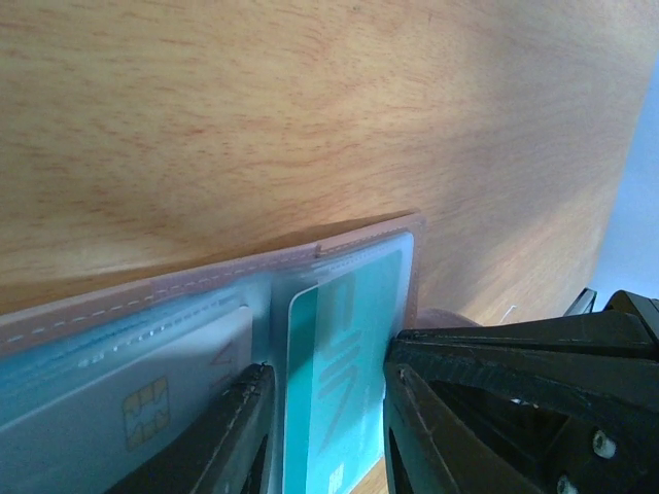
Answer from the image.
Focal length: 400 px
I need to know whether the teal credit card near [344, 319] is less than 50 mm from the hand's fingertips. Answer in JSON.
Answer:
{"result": true}
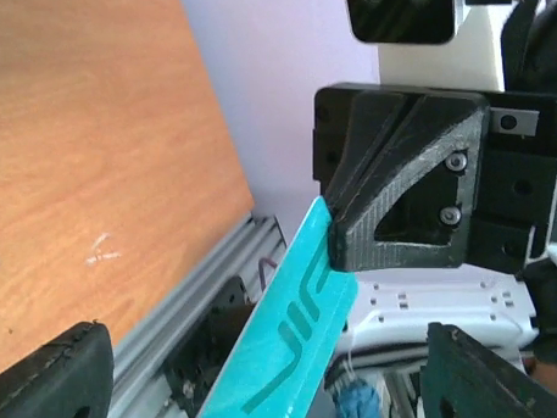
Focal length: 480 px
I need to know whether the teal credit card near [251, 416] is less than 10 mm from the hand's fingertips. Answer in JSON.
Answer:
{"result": false}
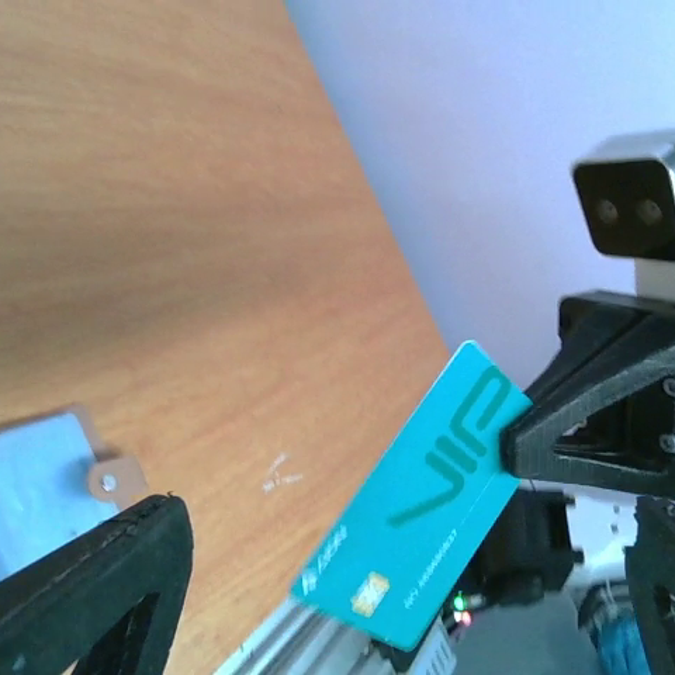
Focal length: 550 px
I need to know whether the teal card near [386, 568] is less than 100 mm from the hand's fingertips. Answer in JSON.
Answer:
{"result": true}
